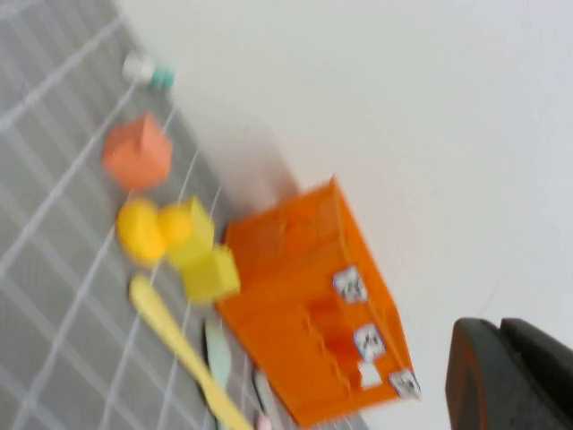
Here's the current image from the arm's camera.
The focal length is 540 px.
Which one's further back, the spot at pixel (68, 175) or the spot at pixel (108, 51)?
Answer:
spot at pixel (108, 51)
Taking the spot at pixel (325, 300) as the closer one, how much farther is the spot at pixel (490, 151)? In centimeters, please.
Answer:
11.5
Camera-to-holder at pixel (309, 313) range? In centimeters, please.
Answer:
49.6
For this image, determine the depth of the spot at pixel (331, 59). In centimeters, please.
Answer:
55.7
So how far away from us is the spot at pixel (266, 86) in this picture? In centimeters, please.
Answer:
57.3
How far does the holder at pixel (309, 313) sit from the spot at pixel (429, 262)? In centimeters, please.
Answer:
24.2
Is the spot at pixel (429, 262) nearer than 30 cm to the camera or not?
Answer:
nope
